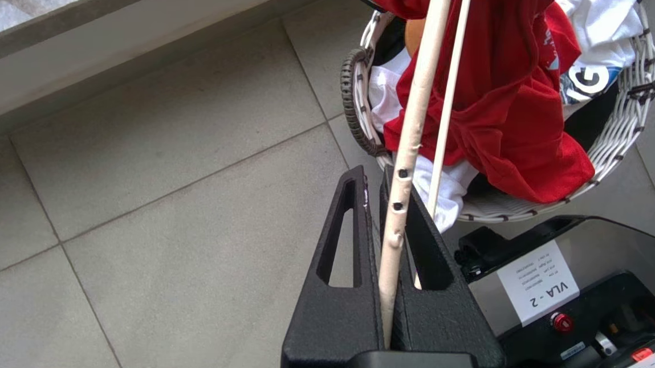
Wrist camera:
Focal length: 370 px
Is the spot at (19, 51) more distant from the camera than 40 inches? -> no
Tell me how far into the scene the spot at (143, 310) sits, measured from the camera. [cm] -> around 79.0 centimetres
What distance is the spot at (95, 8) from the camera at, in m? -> around 0.533 metres
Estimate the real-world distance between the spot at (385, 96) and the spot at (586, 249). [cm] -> around 39.3 centimetres
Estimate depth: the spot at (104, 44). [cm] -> around 63.1 centimetres
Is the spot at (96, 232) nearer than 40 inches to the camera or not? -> yes
